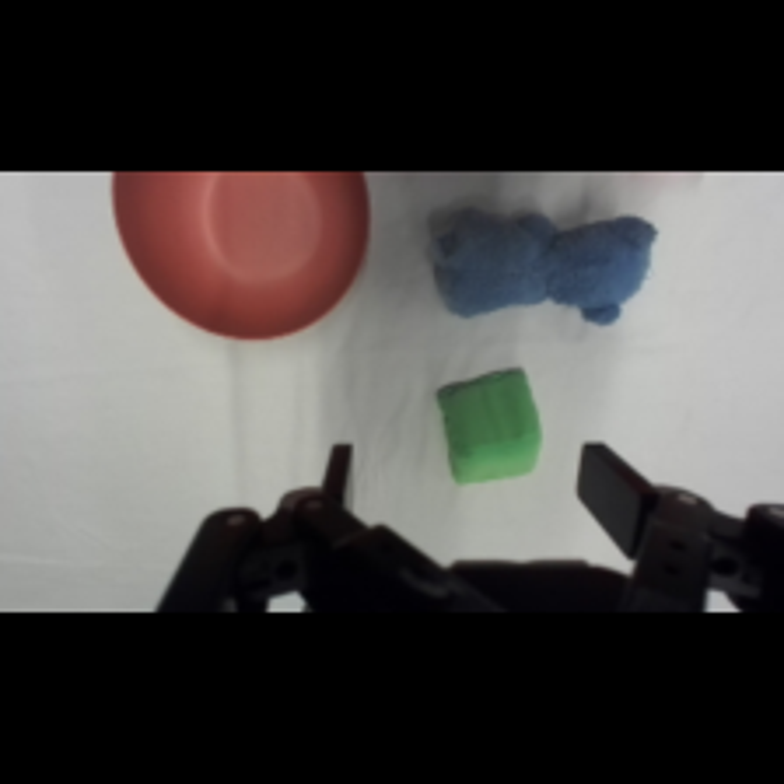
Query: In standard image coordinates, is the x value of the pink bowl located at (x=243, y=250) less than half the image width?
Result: yes
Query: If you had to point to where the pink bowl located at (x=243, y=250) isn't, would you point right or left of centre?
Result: right
